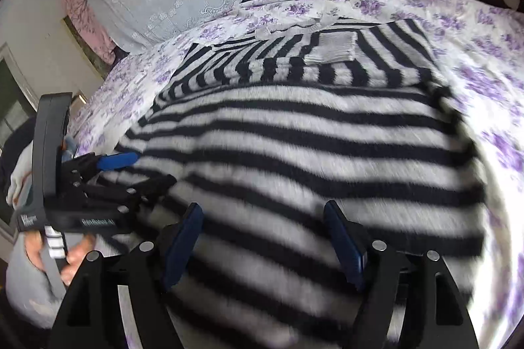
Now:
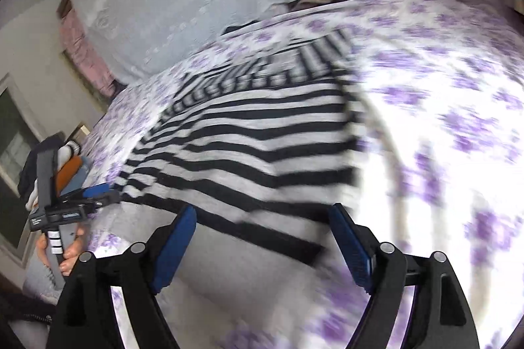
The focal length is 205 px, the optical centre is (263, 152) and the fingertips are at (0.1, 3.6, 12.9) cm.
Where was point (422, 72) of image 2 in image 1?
[516, 115]
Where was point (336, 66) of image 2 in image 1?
[434, 77]
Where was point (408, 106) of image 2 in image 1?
[517, 174]
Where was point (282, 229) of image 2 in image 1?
out of view
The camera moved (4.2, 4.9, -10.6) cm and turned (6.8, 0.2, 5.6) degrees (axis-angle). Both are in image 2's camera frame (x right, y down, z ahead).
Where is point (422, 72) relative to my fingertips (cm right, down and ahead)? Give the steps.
Same point in image 1: (516, 115)
Lens distortion: too large to triangulate
Depth ≈ 18.5 cm
Right of the camera ≈ 20.1 cm
Down from the camera ≈ -10.1 cm
From the fingertips = (right, down, depth) − fingertips = (20.1, -10.1, 18.5) − (0.1, 3.6, 12.9) = (20.0, -13.7, 5.6) cm
Would closing now pinch that exact spot? no
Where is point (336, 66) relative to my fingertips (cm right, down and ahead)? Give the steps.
Same point in image 1: (434, 77)
Lens distortion: too large to triangulate
Depth ≈ 24.1 cm
Right of the camera ≈ 9.6 cm
Down from the camera ≈ -11.4 cm
From the fingertips = (right, down, depth) − fingertips = (9.6, -11.4, 24.1) − (0.1, 3.6, 12.9) = (9.5, -15.0, 11.2) cm
Would closing now pinch that exact spot? no
